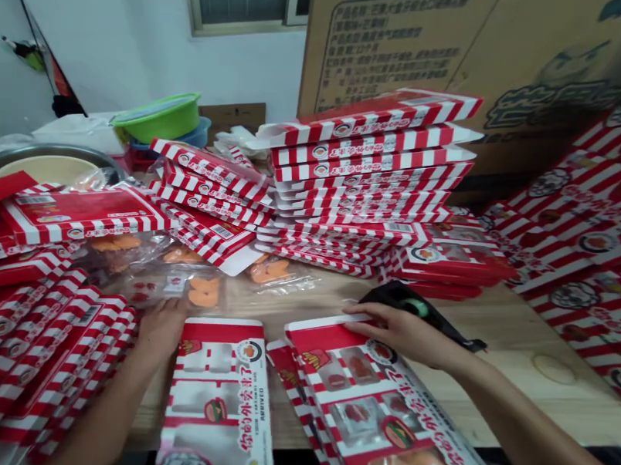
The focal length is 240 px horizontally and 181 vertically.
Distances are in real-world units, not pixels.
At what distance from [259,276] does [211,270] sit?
0.097m

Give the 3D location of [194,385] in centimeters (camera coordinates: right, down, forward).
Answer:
(-15.4, 28.4, 29.1)

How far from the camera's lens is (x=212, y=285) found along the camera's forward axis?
42.2 cm

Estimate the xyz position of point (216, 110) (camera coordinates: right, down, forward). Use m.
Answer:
(-0.630, -1.102, 1.601)

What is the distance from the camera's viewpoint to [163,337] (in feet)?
0.899

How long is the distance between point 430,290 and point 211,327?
398mm

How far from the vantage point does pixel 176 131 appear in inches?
27.82

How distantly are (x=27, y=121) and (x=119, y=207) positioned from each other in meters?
1.994

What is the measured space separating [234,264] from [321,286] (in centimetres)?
18.1

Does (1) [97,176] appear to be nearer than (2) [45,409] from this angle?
No

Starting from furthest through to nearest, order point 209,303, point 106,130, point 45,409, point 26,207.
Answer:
point 106,130
point 209,303
point 26,207
point 45,409

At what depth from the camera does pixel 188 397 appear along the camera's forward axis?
0.913 ft

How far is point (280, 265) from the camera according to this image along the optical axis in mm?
496

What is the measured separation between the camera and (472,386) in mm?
277

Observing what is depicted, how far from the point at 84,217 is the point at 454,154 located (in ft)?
1.578

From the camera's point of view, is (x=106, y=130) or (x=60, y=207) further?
(x=106, y=130)

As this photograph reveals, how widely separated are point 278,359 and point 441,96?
0.470 metres

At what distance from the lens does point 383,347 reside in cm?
34.1

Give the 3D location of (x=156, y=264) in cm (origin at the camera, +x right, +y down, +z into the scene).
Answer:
(-30.0, 8.5, 41.5)

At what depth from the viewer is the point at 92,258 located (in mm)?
360

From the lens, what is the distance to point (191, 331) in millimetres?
342

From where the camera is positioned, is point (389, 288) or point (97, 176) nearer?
point (389, 288)

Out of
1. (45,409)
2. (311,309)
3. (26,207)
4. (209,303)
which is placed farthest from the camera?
(311,309)
